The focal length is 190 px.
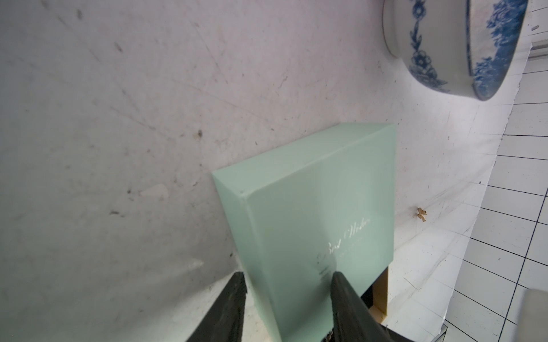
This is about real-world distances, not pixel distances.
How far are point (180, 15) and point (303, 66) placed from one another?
0.06 meters

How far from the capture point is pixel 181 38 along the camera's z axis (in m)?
0.07

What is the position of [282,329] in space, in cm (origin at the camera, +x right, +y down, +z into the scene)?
(0.1, 5.9, 7.6)

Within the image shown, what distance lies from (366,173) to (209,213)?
0.07 metres

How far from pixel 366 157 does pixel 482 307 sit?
0.71 m

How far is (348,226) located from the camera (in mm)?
89

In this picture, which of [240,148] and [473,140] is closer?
[240,148]

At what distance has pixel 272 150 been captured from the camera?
9.4 cm

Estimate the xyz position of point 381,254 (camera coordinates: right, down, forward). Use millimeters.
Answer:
(61, 46, 114)

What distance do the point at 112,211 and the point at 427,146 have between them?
27.7 centimetres

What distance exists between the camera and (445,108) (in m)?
0.23

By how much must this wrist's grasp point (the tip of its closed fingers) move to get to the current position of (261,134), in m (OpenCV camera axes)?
(-0.009, -0.067, 0.000)

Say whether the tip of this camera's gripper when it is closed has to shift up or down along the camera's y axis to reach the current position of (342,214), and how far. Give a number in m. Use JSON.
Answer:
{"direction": "up", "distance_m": 0.032}

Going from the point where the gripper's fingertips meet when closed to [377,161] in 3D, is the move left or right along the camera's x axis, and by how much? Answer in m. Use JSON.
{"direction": "right", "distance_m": 0.047}

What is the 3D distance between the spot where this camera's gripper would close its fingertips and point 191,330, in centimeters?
5.1

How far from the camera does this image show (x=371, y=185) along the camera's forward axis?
94 millimetres

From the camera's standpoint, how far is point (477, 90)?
103 millimetres

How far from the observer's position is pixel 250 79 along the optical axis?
0.09 m

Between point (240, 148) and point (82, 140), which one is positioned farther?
point (240, 148)

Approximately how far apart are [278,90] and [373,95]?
0.274 ft

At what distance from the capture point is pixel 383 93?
14.7cm

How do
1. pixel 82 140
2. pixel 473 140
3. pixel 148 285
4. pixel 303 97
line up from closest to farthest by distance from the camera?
pixel 82 140, pixel 148 285, pixel 303 97, pixel 473 140

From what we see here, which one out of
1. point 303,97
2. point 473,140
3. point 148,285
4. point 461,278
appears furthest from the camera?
point 461,278

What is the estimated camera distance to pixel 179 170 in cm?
7.9

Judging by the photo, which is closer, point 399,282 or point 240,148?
point 240,148

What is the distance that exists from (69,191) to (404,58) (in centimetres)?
17.4

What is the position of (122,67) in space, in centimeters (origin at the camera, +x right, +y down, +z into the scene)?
(-5.1, -3.2, 6.3)
